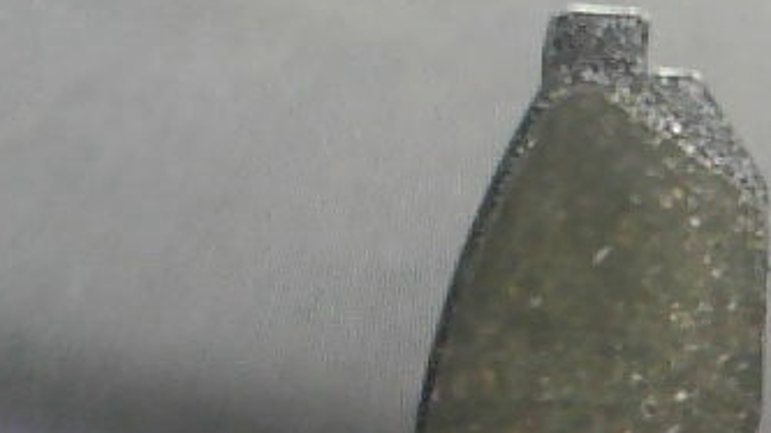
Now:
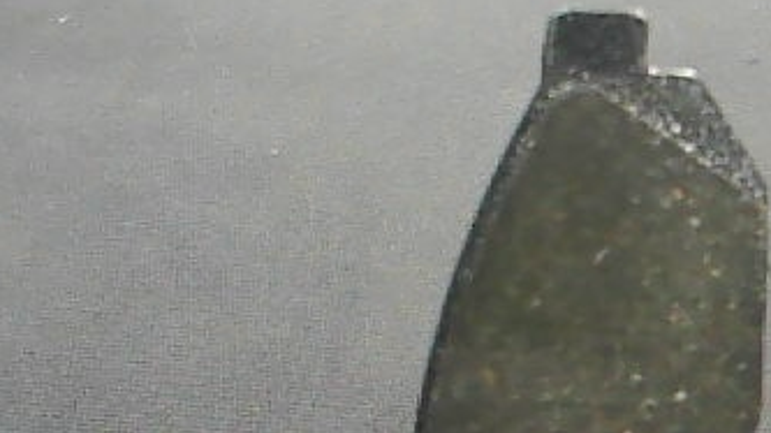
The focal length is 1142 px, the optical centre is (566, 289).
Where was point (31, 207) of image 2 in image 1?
[450, 15]
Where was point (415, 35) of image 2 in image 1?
out of view
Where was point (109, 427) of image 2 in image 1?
hidden
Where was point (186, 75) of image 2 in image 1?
out of view
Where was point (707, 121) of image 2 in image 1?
moved
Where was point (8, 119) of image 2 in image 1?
out of view
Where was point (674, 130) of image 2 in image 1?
moved
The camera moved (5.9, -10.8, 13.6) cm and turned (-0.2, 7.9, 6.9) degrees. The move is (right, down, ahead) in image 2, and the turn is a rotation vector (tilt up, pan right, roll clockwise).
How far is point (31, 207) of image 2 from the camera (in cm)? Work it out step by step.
Same point in image 1: (450, 15)
Lens distortion: small
Corrected for the turn = (450, 15) rotated by (0.2, -7.9, -6.9) degrees = (254, 30)
Parallax in x = 254 - 31 = 223 px
Pixels from centre = 254 - 566 = -312 px
Depth = (focal length * move right - pixels from centre * move ahead) / parallax = (1142 * 5.9 - (-312) * 13.6) / 223 = (6737.8 - (-4243.2)) / 223 = 10981 / 223 = 49.2 cm
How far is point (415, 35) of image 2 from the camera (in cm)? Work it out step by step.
Same point in image 1: out of view, so can't triangulate
Depth: about 62.1 cm
